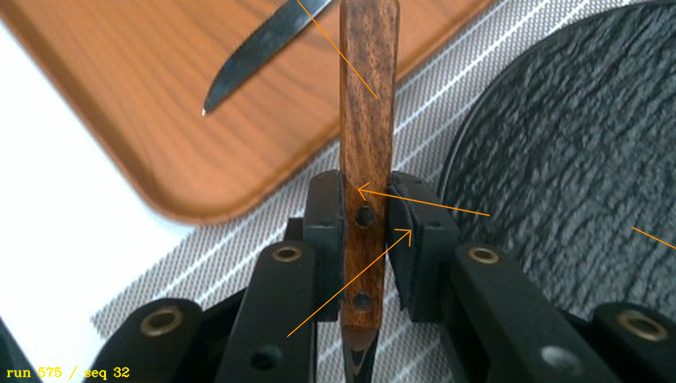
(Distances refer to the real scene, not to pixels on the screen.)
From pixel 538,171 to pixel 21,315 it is 22.3 cm.
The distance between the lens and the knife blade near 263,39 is 16.1 cm.
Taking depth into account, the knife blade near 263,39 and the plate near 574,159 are 14.4 cm apart.
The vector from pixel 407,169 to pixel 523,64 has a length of 6.1 cm.
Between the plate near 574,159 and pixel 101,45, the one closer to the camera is the plate near 574,159.
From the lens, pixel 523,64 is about 13.5 cm away.
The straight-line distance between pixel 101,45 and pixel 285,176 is 11.2 cm.
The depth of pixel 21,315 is 14.7 cm.
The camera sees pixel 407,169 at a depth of 15.2 cm.
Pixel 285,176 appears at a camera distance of 14.7 cm.
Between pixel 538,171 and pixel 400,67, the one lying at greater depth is pixel 400,67.
